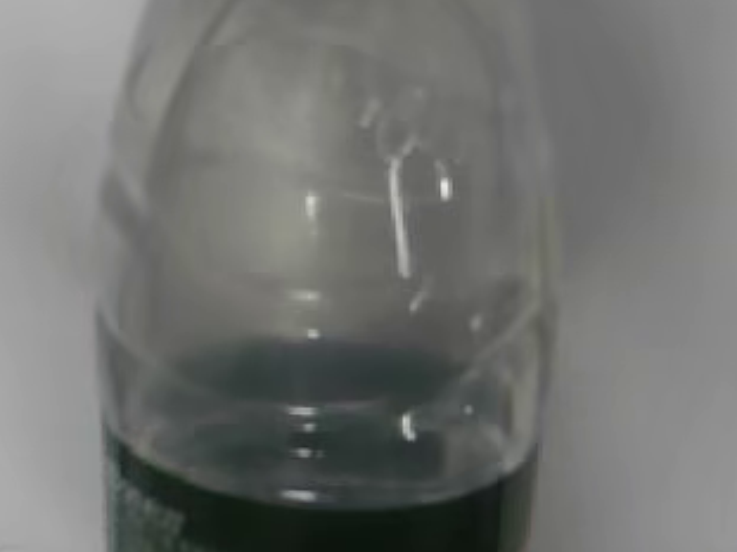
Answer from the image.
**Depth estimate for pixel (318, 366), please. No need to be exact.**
It's about 16 centimeters away.

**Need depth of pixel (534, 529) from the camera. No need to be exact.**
It's about 20 centimeters away.

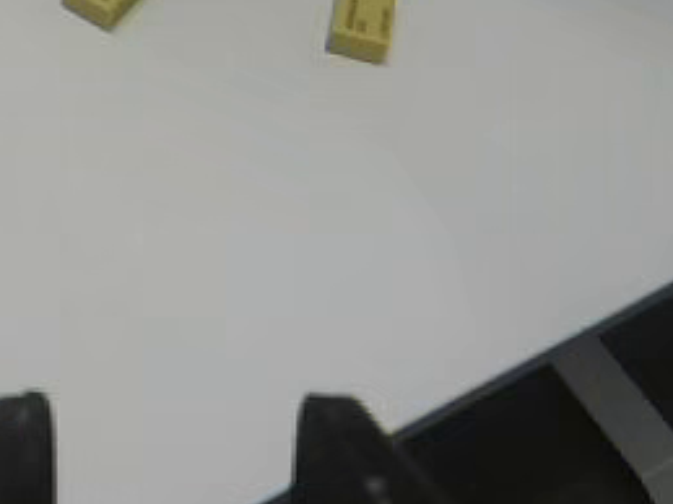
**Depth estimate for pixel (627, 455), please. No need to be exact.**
It's about 116 centimeters away.

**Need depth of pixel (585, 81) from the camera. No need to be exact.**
It's about 48 centimeters away.

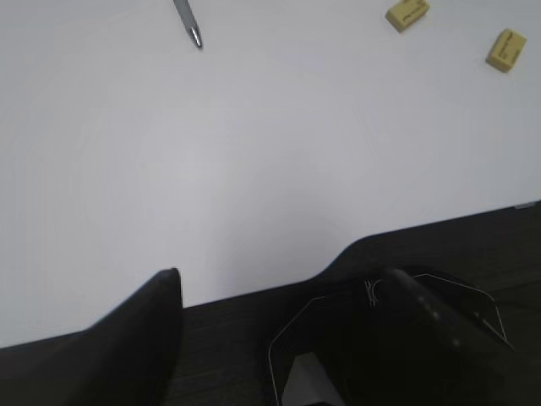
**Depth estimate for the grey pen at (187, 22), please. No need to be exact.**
It's about 36 centimeters away.

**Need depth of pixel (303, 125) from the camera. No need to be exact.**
It's about 35 centimeters away.

